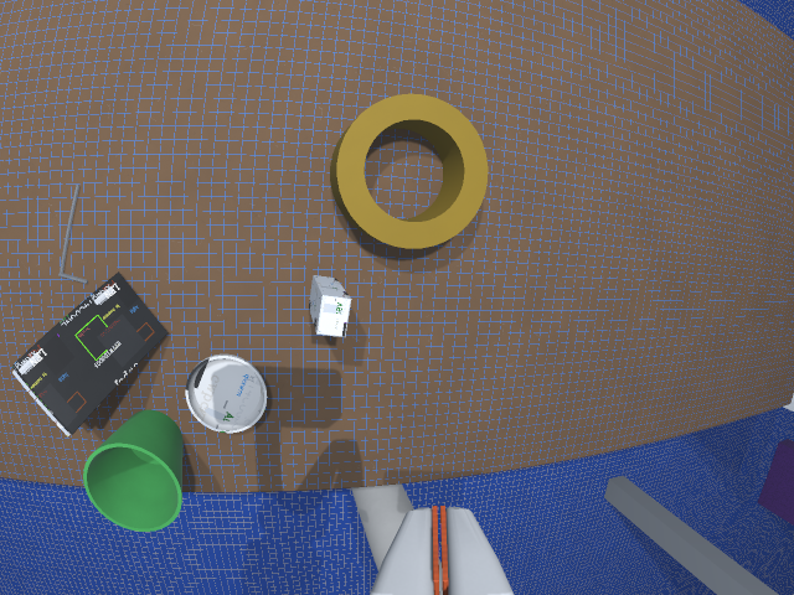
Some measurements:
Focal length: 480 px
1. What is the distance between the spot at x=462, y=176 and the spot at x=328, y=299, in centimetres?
14.0
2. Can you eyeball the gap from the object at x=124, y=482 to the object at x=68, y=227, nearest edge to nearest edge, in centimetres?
11.6
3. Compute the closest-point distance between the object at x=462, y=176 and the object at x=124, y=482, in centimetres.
22.0
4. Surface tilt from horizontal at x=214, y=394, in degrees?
0
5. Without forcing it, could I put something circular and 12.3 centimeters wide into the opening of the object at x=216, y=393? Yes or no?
no
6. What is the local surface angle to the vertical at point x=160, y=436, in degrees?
8
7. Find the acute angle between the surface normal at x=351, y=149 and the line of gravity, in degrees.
0
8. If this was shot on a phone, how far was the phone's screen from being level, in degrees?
18
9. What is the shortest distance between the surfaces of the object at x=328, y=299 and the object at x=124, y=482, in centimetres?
14.7
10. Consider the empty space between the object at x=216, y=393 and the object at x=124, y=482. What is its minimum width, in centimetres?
2.3
